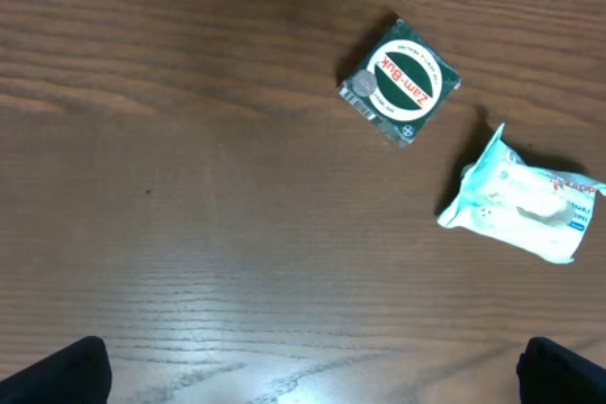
[request] How far is it, along the gripper's heading, from the fingertips to the packet located at (524, 204) in centimeters? Just the number.
[reply] 20.8
[request] Relative to the hand, does the packet located at (524, 204) fall on the left or right?
[reply] right
